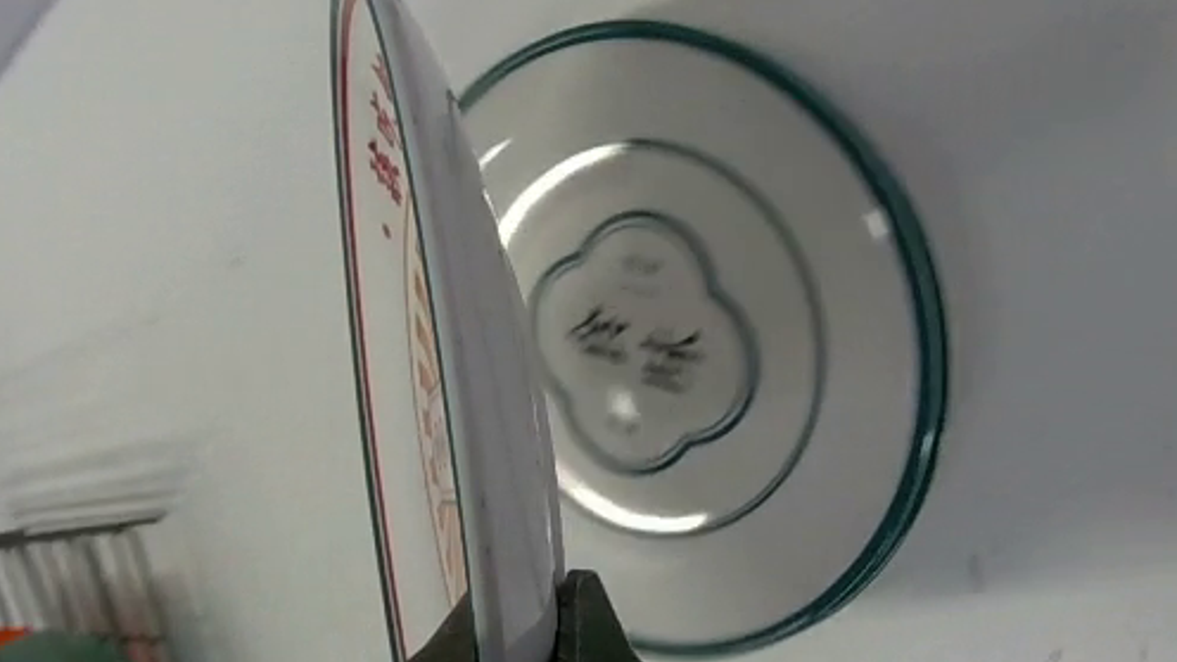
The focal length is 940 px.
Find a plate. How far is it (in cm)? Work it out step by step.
Position in the image: (715, 243)
Endpoints: (659, 21), (801, 626)
Apparent size = √((801 - 659)² + (626 - 21)²) = 621 px
Actual size ≈ 17.4 cm
Distance = focal length × actual size / apparent size = 940 × 17.4 / 621 = 26.3 cm
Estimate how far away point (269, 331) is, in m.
0.393
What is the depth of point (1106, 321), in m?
0.210
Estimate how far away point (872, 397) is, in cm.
24.3
